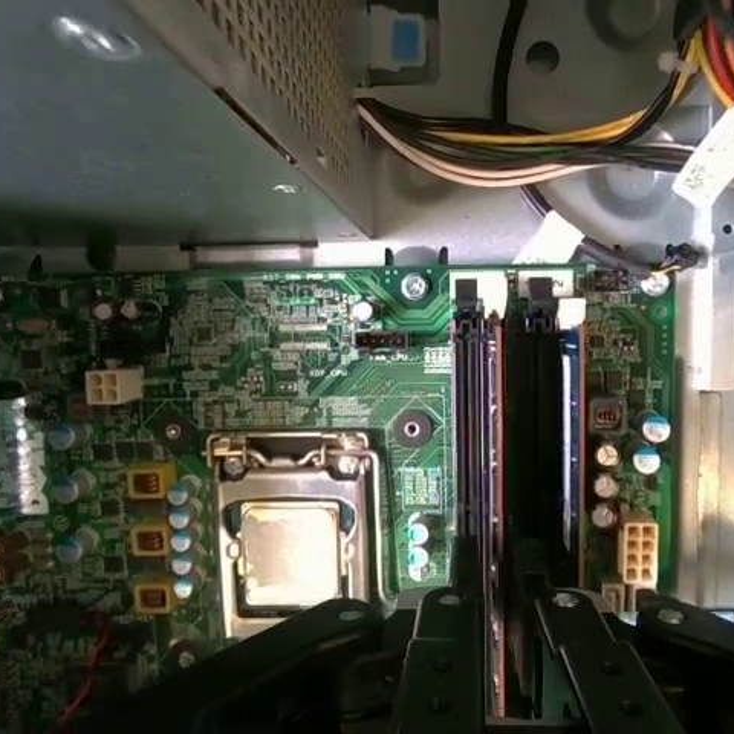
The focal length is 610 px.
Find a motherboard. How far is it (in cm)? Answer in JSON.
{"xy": [204, 454], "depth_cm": 18.5}
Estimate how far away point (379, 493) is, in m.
0.184
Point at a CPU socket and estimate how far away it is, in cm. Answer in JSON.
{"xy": [298, 497], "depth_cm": 18.5}
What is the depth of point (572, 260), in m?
0.183
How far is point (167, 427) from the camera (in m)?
0.187
